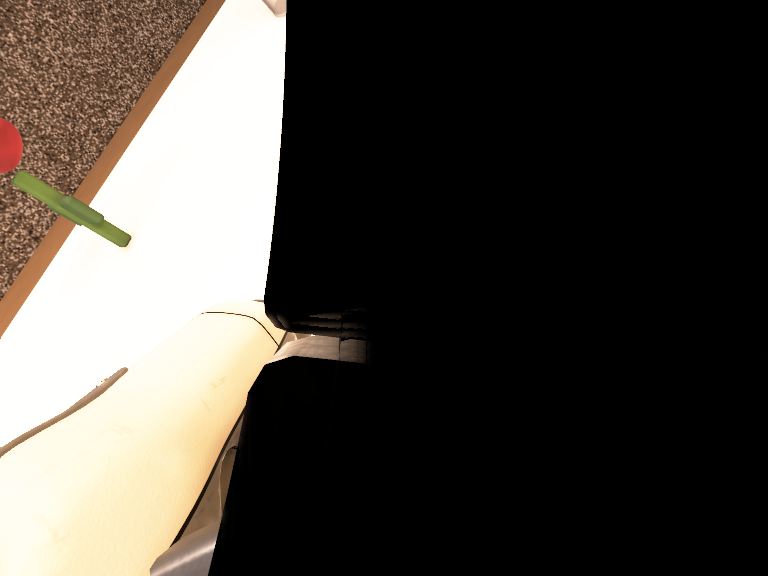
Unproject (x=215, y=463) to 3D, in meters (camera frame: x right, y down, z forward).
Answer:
(-0.029, 0.030, 0.088)

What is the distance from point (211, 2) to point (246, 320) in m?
6.314

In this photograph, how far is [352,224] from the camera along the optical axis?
0.097 feet

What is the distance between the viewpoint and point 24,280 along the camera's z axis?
4188 mm

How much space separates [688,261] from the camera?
0.153 ft

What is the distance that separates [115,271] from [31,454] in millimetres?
842

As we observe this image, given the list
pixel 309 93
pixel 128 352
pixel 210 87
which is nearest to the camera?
pixel 309 93

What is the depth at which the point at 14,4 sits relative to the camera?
169.84 inches

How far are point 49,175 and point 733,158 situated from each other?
18.119ft

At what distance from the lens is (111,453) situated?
0.246ft

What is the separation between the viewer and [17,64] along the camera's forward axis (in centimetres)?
434.5

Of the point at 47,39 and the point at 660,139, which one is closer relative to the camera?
the point at 660,139

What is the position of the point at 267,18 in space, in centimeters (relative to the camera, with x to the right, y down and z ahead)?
(-23.7, -54.9, 103.3)

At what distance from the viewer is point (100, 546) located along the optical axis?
6.6 cm

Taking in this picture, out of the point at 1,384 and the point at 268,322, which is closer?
the point at 268,322

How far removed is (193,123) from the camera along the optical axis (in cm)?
97.4

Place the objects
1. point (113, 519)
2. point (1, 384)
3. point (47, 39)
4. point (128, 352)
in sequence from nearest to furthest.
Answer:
point (113, 519)
point (128, 352)
point (1, 384)
point (47, 39)

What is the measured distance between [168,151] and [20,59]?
15.275ft

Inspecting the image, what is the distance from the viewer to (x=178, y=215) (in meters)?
0.780

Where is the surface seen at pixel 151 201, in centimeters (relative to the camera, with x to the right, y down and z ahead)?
(-40.8, -15.2, 89.0)

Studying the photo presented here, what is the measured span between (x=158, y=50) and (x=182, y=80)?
483.4 centimetres

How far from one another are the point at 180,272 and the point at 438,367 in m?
0.706

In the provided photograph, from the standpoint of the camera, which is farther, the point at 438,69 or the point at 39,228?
the point at 39,228
